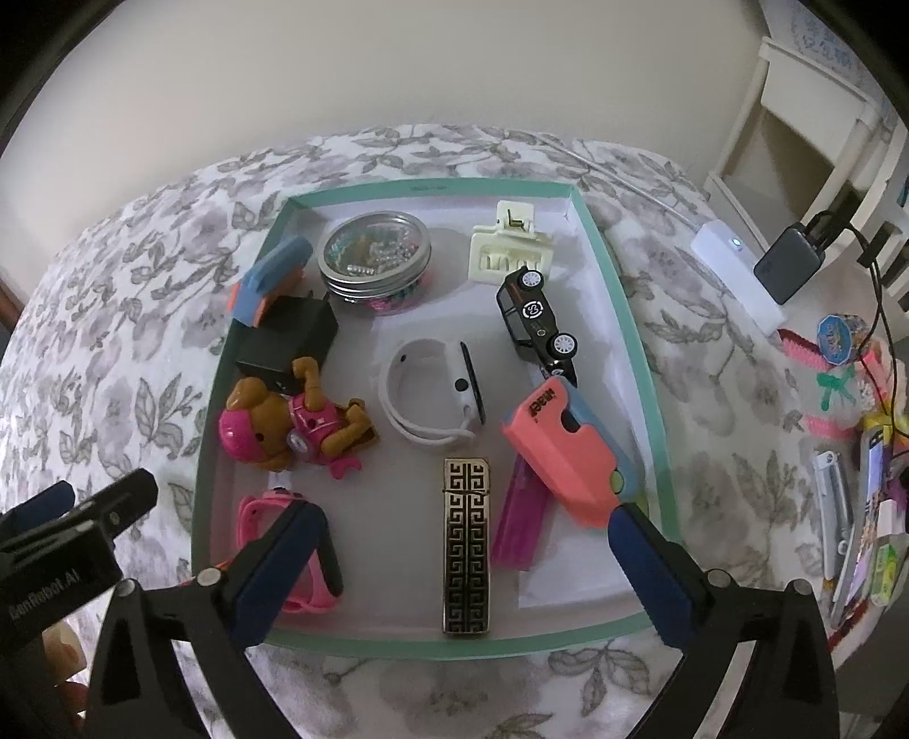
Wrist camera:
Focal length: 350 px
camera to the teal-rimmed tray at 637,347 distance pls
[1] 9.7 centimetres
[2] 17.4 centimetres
[2] 17.4 centimetres
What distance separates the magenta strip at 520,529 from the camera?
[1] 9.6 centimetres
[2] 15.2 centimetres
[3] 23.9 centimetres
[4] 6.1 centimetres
[2] 15.2 centimetres
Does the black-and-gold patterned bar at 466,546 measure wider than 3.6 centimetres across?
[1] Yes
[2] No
[2] No
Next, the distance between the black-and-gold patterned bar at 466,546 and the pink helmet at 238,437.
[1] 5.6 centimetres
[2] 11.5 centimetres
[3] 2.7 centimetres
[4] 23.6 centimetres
[2] 11.5 centimetres
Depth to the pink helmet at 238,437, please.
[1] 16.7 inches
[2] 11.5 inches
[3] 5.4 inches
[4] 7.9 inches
[3] 5.4 inches
